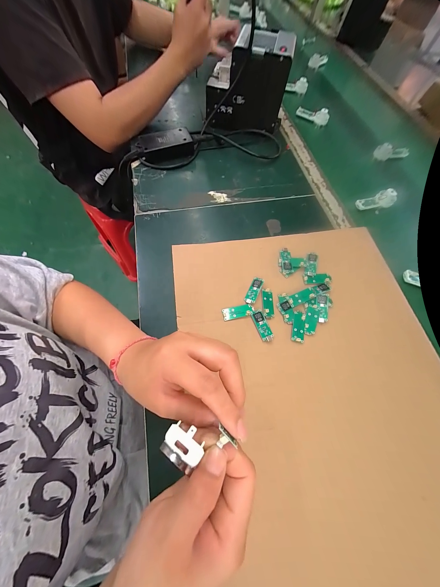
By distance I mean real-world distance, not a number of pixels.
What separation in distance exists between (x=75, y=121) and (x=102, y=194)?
0.270 metres

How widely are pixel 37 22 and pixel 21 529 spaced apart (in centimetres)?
68.0

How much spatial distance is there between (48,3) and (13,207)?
147.1 centimetres

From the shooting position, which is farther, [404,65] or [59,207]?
[59,207]

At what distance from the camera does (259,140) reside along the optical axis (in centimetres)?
50.2

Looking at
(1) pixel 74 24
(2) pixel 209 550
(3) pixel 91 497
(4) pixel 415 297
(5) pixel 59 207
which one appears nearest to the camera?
(2) pixel 209 550

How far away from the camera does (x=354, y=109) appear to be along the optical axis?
706 mm

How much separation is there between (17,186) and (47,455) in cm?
189.1

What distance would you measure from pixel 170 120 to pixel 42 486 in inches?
27.98

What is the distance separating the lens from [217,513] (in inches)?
4.79

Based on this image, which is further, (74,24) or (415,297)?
(74,24)

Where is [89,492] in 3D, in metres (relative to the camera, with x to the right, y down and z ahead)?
(-0.131, 0.200, 0.194)

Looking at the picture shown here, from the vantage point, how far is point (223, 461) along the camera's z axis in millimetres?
127

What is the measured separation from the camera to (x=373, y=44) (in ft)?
2.646

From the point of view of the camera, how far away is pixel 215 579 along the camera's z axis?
0.350 feet

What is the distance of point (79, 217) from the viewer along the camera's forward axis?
122.4 centimetres

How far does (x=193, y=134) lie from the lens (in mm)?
467

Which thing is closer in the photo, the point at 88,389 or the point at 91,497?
the point at 91,497

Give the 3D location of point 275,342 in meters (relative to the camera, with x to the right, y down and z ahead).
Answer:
(0.087, 0.076, 0.301)

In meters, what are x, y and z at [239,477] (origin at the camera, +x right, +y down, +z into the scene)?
(0.013, 0.123, 0.129)

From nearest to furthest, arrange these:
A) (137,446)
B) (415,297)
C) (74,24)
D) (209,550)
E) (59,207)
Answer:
(209,550)
(137,446)
(415,297)
(74,24)
(59,207)

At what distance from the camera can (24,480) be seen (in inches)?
5.95

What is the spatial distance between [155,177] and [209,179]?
121mm
